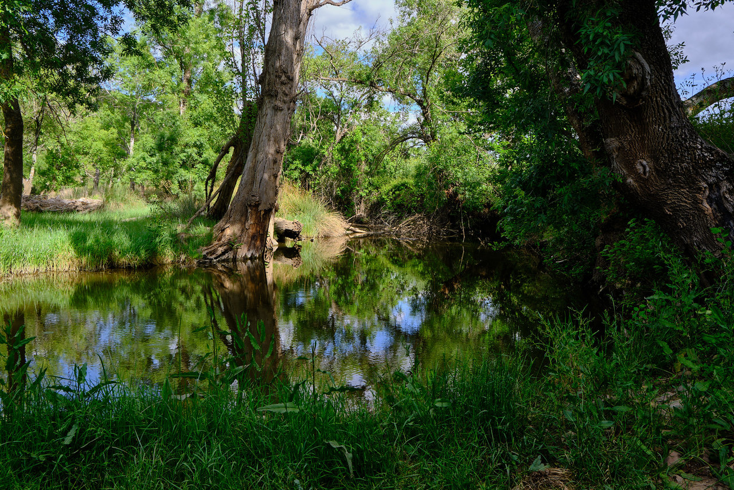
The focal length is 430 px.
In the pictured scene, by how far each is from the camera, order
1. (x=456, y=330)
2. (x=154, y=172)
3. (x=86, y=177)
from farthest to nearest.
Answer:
(x=86, y=177) > (x=154, y=172) > (x=456, y=330)

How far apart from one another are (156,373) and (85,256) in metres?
6.17

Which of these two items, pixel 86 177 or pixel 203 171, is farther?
pixel 86 177

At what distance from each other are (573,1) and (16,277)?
935 centimetres

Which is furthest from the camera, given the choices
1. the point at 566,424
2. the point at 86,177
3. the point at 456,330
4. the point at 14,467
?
the point at 86,177

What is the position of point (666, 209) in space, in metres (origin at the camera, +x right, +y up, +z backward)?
(2.99, 0.36, -4.27)

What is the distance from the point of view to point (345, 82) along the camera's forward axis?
60.5 feet

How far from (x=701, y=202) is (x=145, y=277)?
345 inches

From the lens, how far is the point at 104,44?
9617 mm

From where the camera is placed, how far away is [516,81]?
20.9 feet

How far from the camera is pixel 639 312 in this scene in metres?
3.82

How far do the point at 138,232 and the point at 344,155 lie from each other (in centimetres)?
1054

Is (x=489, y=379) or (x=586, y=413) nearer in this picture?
(x=586, y=413)

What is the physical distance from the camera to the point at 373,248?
48.3 feet

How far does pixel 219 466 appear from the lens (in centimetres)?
212

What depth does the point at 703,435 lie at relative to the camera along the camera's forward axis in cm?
223

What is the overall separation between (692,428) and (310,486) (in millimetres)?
1983

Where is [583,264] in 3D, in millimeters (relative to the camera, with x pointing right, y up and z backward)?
(3947, -361, -7805)

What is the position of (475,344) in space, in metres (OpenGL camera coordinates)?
(1.23, -1.14, -4.89)

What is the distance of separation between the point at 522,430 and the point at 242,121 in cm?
1133

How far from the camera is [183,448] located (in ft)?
7.22

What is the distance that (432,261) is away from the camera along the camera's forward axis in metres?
11.7

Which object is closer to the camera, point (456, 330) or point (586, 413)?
point (586, 413)
